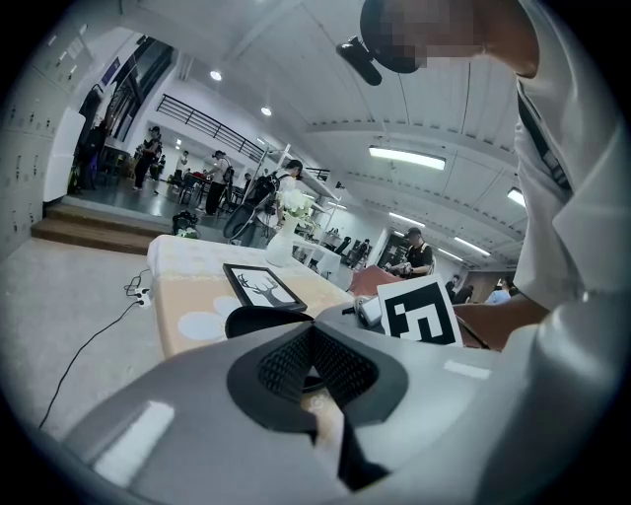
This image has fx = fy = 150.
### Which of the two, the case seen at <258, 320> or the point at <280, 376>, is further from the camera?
the case seen at <258, 320>

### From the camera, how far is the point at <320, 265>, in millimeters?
2671 mm

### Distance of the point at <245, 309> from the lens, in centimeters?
21.7 cm

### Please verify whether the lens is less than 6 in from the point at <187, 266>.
no

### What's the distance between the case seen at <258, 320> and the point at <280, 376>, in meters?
0.194 m

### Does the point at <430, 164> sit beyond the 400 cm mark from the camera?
no

